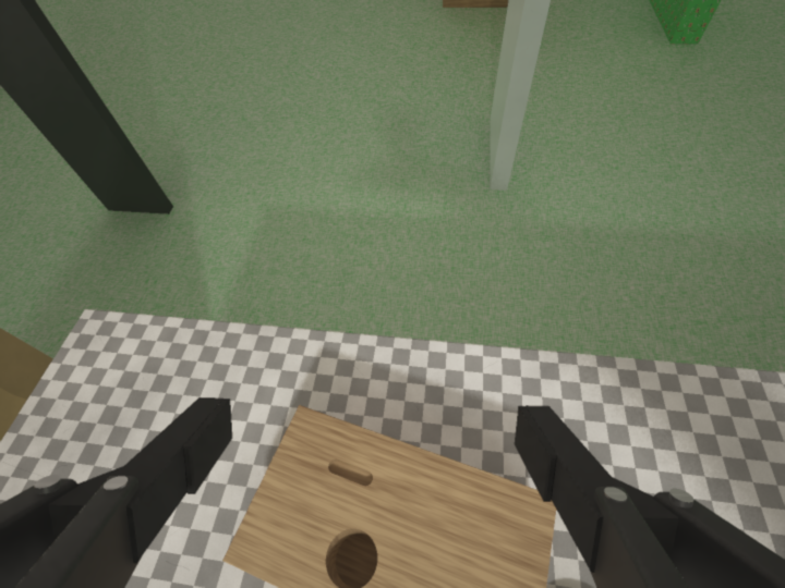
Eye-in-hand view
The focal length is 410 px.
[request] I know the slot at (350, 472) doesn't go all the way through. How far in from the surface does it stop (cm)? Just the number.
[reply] 0.6
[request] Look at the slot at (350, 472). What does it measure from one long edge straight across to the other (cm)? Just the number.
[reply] 0.8
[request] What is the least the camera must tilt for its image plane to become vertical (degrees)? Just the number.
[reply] 56
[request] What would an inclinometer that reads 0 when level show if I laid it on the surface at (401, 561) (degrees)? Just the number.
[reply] 0
